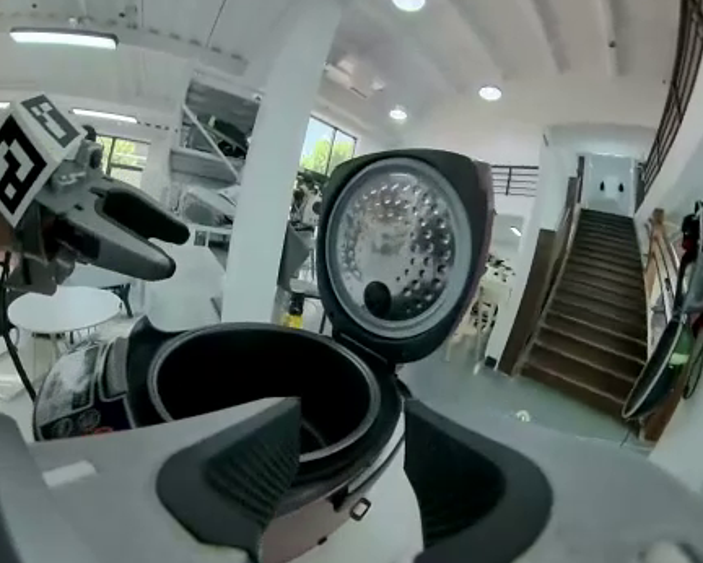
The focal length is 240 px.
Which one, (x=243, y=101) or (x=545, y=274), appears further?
(x=545, y=274)

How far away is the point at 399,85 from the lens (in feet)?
16.303

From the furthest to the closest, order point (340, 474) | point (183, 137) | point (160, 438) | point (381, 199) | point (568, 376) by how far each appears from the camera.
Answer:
point (568, 376)
point (183, 137)
point (381, 199)
point (340, 474)
point (160, 438)

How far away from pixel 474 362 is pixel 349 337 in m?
2.156

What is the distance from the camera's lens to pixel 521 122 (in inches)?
164.33

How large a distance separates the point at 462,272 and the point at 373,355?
165 mm

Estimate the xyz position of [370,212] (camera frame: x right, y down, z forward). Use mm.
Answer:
(26, -97, 334)

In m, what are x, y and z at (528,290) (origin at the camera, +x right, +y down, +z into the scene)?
(1.478, 0.079, 1.804)

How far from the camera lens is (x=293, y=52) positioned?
104.9cm

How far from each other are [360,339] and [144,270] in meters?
0.272

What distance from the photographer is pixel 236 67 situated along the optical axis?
1.979 meters

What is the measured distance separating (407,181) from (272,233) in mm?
1133

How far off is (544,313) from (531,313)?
2.509ft

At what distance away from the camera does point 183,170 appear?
63.68 inches

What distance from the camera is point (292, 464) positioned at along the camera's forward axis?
0.285 ft

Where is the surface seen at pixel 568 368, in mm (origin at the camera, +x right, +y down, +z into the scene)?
(1949, 789, 1723)

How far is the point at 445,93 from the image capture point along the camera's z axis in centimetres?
510.3

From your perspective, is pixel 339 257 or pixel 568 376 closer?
pixel 339 257

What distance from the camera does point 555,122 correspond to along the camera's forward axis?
144.61 inches

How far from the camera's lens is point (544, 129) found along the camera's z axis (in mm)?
3875

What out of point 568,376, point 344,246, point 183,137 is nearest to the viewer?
point 344,246

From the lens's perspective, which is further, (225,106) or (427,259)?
(225,106)

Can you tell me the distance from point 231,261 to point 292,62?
1170 mm
